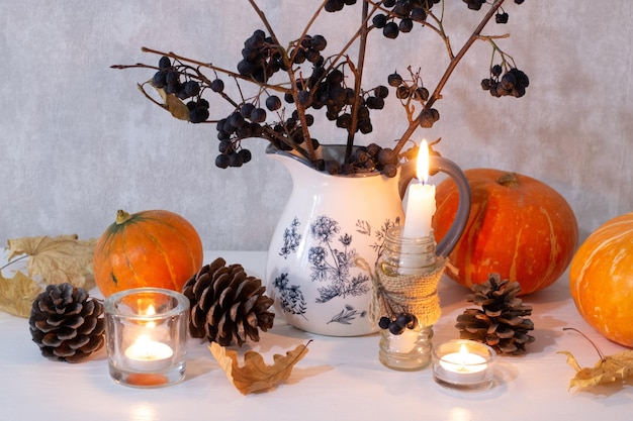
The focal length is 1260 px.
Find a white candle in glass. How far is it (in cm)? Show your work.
Pixel: (148, 354)
Opposite edges: (125, 353), (171, 355)
Size in pixels = √((171 − 125)² + (355 − 353)²) = 46 px
True size ≈ 3.6 cm
Depth = focal length × true size ÷ size in pixels = 1260 × 3.6 ÷ 46 = 98.6 cm
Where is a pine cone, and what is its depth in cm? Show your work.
Pixel: (227, 304)
Opposite edges: (190, 279), (266, 330)
Size in pixels = √((266 − 190)² + (330 − 279)²) = 92 px
True size ≈ 7.7 cm
Depth = focal length × true size ÷ size in pixels = 1260 × 7.7 ÷ 92 = 105.5 cm
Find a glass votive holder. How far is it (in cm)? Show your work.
Pixel: (147, 336)
Opposite edges: (146, 288), (148, 387)
Size in pixels = √((148 − 146)² + (387 − 288)²) = 99 px
True size ≈ 7.9 cm
Depth = focal length × true size ÷ size in pixels = 1260 × 7.9 ÷ 99 = 100.5 cm
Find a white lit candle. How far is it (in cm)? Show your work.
Pixel: (420, 200)
Opposite edges: (416, 237), (425, 140)
Size in pixels = √((425 − 416)² + (237 − 140)²) = 97 px
True size ≈ 7.8 cm
Depth = focal length × true size ÷ size in pixels = 1260 × 7.8 ÷ 97 = 101.3 cm
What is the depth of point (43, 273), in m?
1.21
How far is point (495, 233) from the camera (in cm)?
116.9
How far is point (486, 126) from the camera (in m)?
1.32
